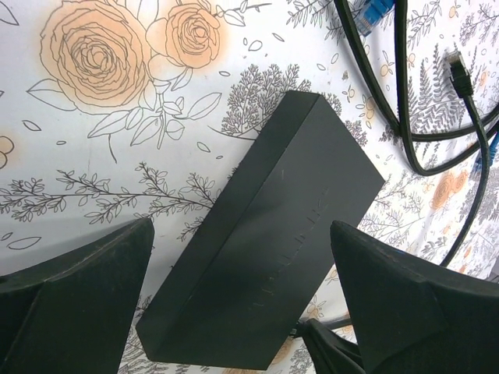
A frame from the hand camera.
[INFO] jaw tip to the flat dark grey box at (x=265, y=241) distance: 0.024 metres
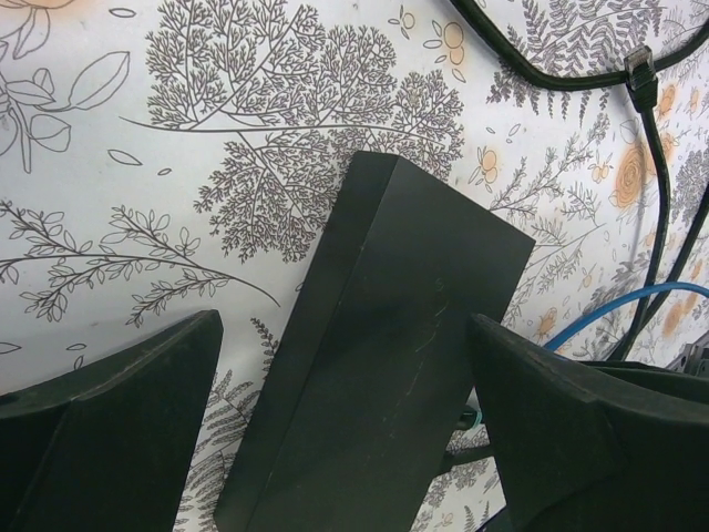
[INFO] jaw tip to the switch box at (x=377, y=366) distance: 0.030 metres
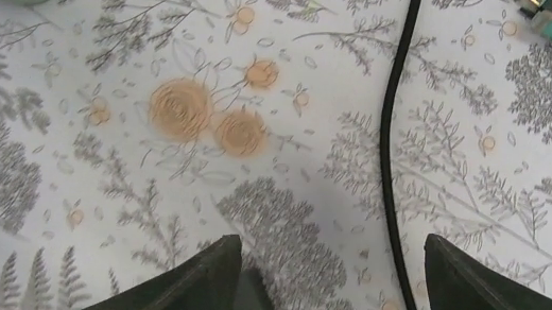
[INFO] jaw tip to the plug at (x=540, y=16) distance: 0.190 metres
